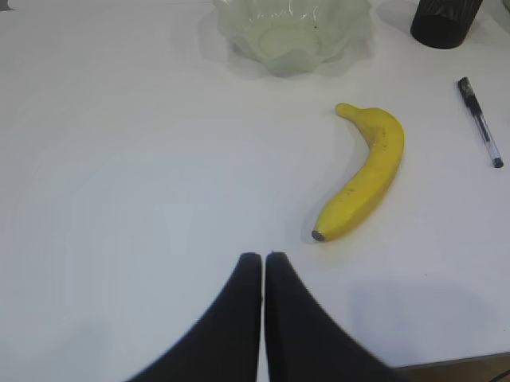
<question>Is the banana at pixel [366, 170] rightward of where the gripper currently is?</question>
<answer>Yes</answer>
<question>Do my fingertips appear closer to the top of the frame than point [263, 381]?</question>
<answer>Yes</answer>
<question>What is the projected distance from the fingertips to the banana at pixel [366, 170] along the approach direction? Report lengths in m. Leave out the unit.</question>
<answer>0.265</answer>
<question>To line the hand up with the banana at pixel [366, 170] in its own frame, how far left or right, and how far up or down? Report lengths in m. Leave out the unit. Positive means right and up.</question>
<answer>[0.107, -0.060]</answer>
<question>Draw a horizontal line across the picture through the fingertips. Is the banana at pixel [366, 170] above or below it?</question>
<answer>Above</answer>
